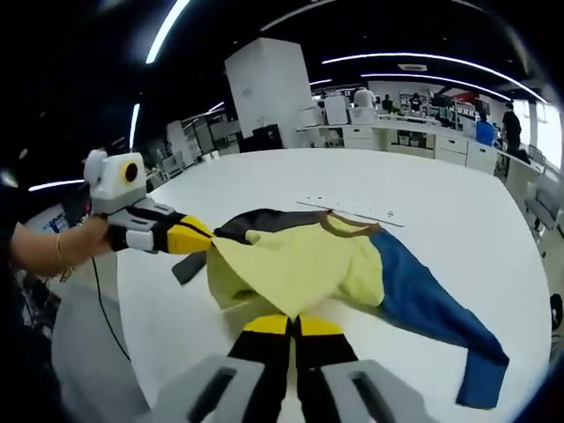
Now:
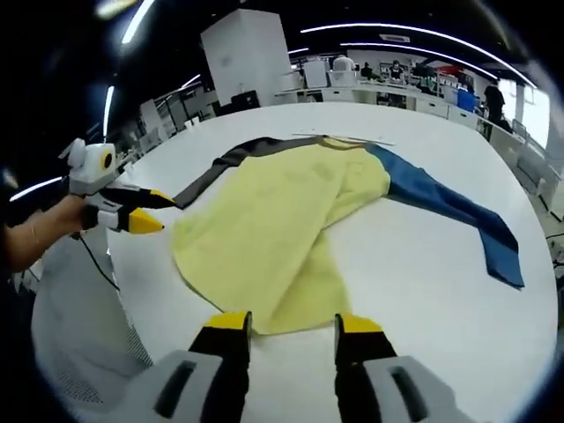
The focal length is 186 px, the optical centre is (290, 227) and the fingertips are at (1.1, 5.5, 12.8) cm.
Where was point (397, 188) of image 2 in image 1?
[392, 303]
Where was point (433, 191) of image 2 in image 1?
[431, 308]
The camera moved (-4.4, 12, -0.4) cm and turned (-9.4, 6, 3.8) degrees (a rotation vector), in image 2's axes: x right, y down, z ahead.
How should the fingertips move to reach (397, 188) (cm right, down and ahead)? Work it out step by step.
Match in image 1: (392, 303)
Lens distortion: too large to triangulate
Depth by eye ≈ 23.9 cm
Right of the camera ≈ 15.9 cm
Down from the camera ≈ -5.8 cm
From the fingertips = (right, down, depth) − fingertips = (15.9, -5.8, 23.9) − (1.1, 5.5, 12.8) = (14.8, -11.3, 11.1) cm
Would the fingertips close on that exact spot? no
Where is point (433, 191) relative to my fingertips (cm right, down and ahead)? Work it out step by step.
Match in image 1: (431, 308)
Lens distortion: too large to triangulate
Depth by eye ≈ 22.4 cm
Right of the camera ≈ 22.4 cm
Down from the camera ≈ -5.6 cm
From the fingertips = (right, down, depth) − fingertips = (22.4, -5.6, 22.4) − (1.1, 5.5, 12.8) = (21.3, -11.1, 9.6) cm
Would the fingertips close on that exact spot? no
